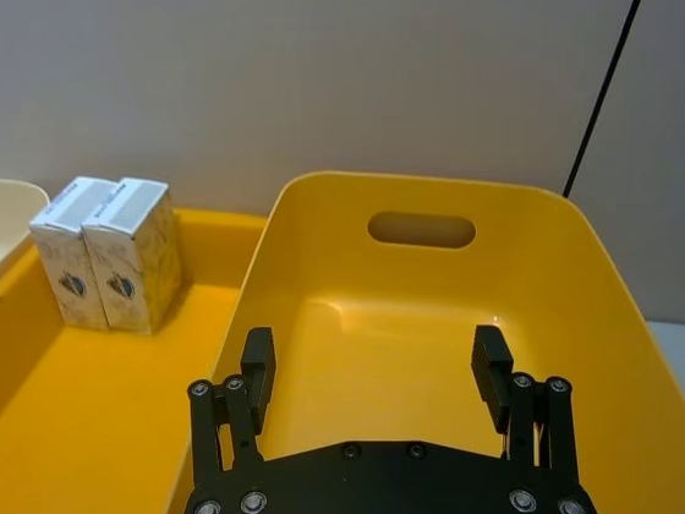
- depth at the point at <270, 3> (centimeters): 28.1
- farther of the point at <181, 321> and the point at <597, 309>: point at <181, 321>
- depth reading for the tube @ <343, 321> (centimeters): Not in frame.
- the basket floor @ <392, 344> depth value (centimeters): 37.6
